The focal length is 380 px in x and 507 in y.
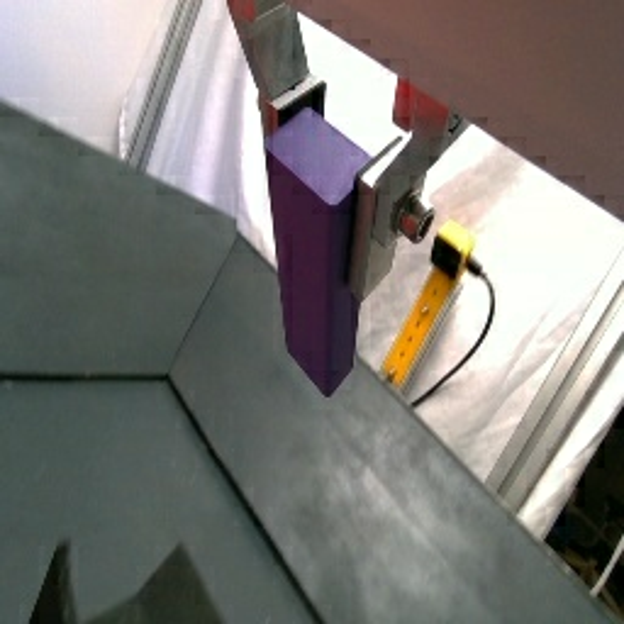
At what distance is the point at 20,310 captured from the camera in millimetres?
371

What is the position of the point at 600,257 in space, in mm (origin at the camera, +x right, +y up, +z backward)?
(370, 54, -472)

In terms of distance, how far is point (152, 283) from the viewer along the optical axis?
0.497 m

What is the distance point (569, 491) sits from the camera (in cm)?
42.2

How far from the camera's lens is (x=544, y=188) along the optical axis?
0.513 m

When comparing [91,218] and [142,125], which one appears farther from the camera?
[142,125]

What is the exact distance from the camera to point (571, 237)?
1.607 ft

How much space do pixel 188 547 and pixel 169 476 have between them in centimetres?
6.8

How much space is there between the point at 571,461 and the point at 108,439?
49.8 centimetres

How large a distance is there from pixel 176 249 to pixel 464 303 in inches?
16.32

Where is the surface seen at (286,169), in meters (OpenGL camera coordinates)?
(-0.005, 0.033, -0.114)

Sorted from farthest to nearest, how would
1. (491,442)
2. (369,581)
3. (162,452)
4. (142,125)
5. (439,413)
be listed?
(142,125), (439,413), (491,442), (162,452), (369,581)

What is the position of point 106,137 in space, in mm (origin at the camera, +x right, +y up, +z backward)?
(-492, 329, -938)

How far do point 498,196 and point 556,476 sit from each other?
285mm

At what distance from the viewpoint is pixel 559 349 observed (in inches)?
18.87

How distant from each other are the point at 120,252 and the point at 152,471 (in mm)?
206

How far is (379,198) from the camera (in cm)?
10.5

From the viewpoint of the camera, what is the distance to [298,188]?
11.4 centimetres

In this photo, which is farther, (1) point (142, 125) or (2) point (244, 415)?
(1) point (142, 125)

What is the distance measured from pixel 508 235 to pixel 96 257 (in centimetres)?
53.1

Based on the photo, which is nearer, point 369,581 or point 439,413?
point 369,581

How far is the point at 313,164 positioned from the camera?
0.372 ft

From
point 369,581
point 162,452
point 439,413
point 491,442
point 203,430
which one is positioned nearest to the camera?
point 369,581
